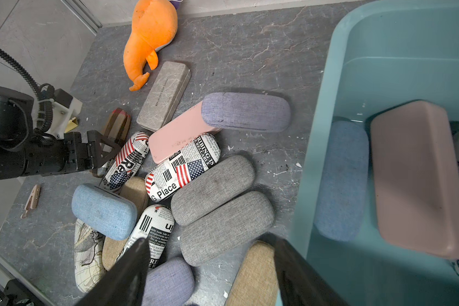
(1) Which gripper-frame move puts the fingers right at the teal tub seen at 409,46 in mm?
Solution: right 191, up 85, forward 141
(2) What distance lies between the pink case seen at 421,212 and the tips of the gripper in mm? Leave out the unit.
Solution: 241
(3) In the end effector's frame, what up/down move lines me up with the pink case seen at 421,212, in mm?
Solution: down 61
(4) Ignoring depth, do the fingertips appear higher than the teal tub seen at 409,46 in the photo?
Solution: no
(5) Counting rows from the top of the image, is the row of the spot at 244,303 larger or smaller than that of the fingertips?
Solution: larger
